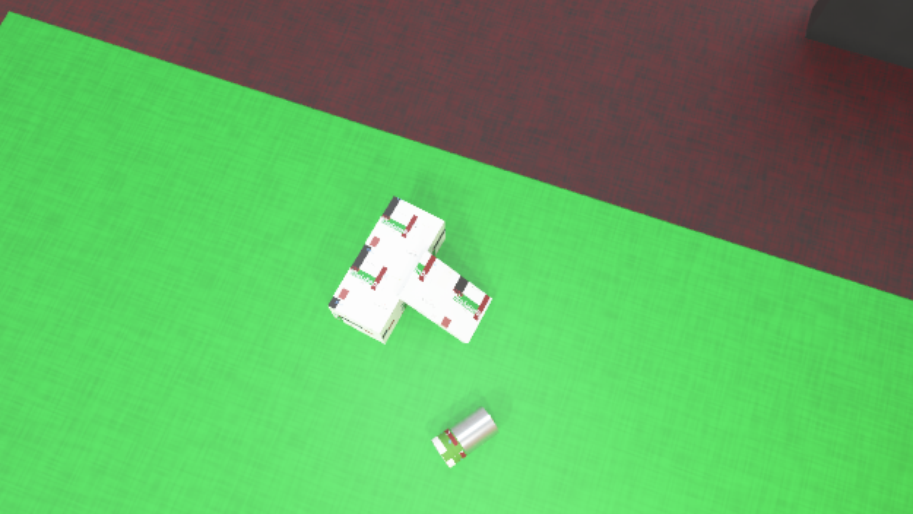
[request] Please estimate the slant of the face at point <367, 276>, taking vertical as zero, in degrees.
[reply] 90 deg.
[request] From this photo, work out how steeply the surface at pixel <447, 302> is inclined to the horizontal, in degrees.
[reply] 36 deg.
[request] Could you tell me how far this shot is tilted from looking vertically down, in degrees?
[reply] 18 deg.
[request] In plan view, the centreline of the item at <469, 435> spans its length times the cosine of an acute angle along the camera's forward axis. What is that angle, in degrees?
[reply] 58 deg.
